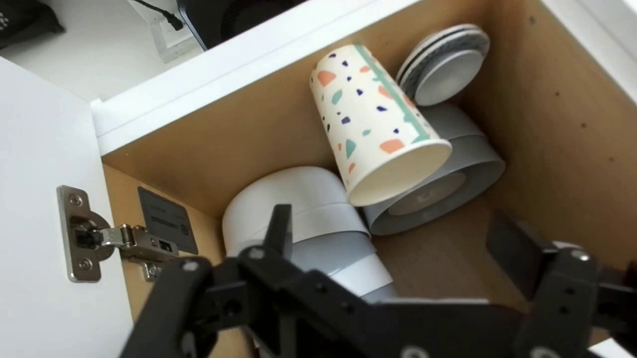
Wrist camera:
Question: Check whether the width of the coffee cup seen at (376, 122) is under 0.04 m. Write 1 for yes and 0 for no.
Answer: 0

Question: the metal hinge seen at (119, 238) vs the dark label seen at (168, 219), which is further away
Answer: dark label

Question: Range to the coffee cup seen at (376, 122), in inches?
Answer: 10.1

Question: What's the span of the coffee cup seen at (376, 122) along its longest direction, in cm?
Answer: 12.7

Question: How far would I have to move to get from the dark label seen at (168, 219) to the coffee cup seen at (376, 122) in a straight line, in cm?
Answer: 22.8

